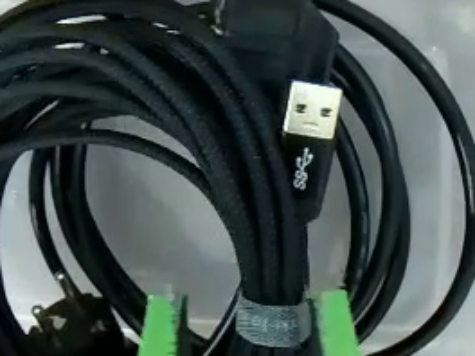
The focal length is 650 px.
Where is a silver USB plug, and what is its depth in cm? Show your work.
Pixel: (308, 112)
Endpoints: (307, 138), (317, 85)
Size in pixels = √((317 - 307)² + (138 - 85)²) = 54 px
True size ≈ 1.4 cm
Depth = focal length · true size / size in pixels = 650 · 1.4 / 54 = 16.9 cm
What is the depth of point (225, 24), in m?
0.175
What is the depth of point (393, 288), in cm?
21.8
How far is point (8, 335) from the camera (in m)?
0.223
